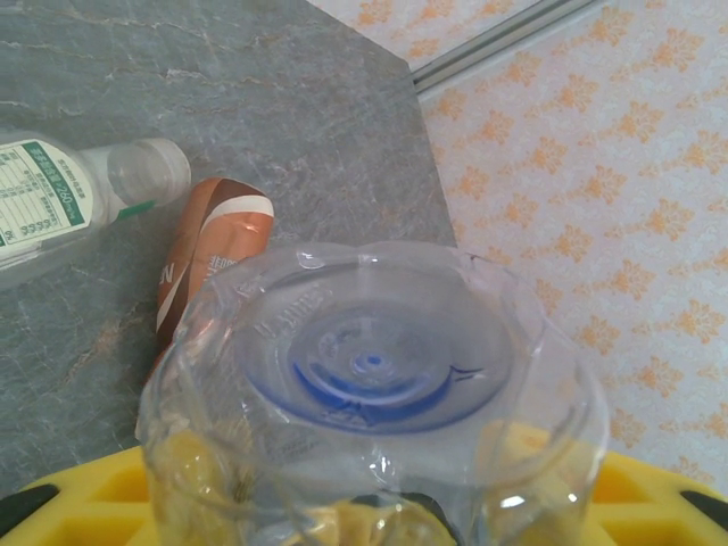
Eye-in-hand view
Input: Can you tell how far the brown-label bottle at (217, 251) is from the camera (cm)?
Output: It's roughly 26.9 cm from the lens.
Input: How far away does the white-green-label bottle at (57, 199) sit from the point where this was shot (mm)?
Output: Estimated at 196 mm.
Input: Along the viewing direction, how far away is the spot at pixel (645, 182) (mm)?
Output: 612 mm.
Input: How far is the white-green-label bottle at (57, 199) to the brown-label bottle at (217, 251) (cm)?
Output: Around 9.0 cm.
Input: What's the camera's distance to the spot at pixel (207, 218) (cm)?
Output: Around 27.4 cm.
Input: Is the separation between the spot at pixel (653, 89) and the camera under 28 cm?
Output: No.
